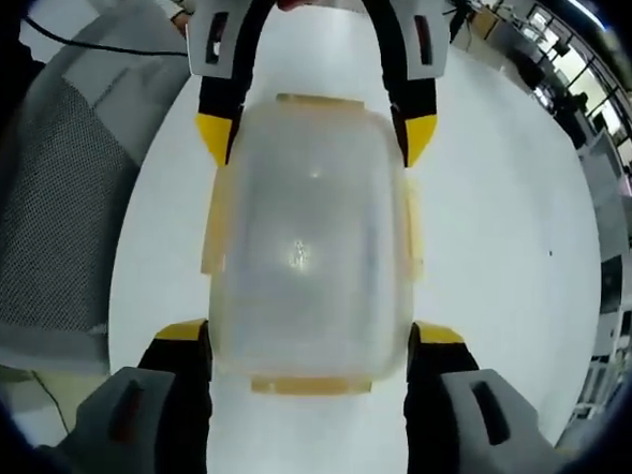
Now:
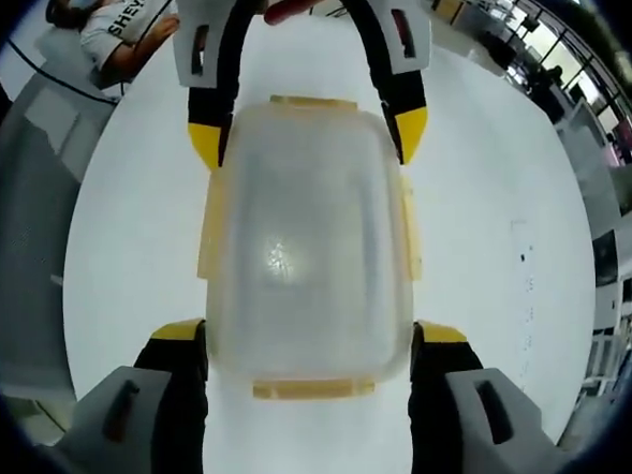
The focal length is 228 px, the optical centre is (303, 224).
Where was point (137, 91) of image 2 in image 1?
hidden
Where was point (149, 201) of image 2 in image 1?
hidden
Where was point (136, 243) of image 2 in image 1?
hidden
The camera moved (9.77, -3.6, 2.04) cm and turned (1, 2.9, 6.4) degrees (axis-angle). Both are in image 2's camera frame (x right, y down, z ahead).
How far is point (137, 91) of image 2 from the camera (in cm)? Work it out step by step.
Match in image 1: hidden, so can't triangulate
Depth ~ 23.4 cm
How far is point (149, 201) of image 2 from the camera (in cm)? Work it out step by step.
Match in image 1: hidden, so can't triangulate
Depth ~ 18.5 cm
